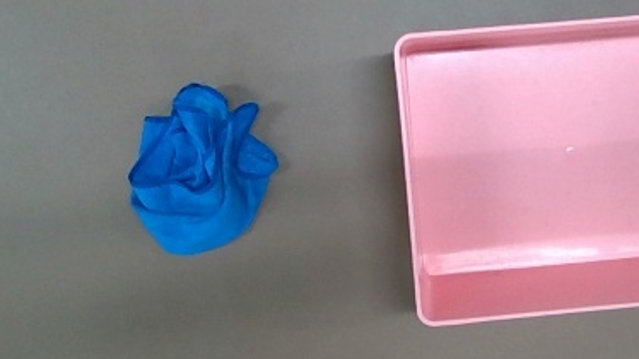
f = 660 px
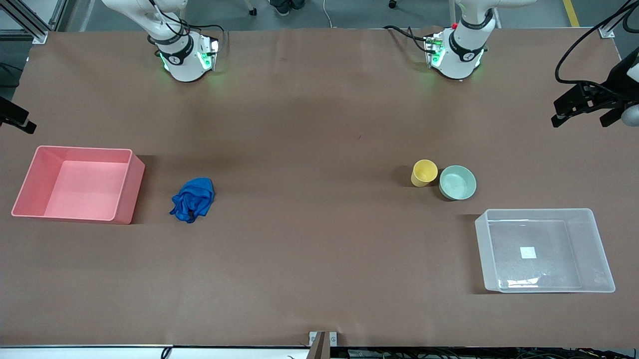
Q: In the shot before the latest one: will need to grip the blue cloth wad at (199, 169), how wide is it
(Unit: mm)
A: 122 millimetres.
